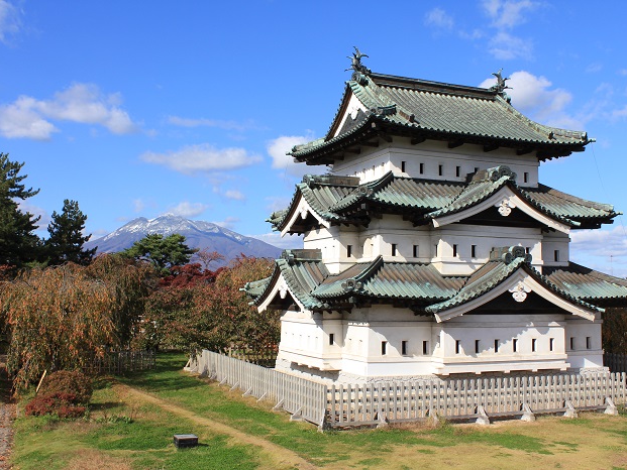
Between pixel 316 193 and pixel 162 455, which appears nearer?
pixel 162 455

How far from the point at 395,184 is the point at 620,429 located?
35.5 feet

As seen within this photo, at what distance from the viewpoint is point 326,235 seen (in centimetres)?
2487

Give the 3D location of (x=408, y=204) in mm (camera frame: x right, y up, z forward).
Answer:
(3260, 1058, 21780)

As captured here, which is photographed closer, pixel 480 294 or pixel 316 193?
pixel 480 294

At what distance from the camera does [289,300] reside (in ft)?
85.4

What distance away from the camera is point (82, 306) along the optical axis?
25.1 metres

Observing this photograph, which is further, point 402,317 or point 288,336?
point 288,336

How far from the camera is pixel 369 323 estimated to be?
21.1 metres

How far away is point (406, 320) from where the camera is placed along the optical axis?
2166 centimetres

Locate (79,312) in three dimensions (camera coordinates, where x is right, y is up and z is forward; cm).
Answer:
(-917, -302, 2497)

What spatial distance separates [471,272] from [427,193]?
129 inches

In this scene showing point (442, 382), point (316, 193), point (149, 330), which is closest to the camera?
point (442, 382)

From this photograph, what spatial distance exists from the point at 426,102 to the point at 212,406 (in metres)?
14.7

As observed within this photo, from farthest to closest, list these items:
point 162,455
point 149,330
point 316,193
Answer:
point 149,330
point 316,193
point 162,455

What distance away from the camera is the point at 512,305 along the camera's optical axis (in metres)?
21.9

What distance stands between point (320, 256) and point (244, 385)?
6.14m

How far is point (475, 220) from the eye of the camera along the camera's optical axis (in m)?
22.8

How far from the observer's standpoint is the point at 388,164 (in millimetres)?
23535

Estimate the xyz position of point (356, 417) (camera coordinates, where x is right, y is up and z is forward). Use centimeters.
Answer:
(127, -532, 1853)

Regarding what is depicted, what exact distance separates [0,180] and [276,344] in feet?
102

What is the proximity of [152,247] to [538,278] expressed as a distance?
201ft

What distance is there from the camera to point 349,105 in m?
26.4
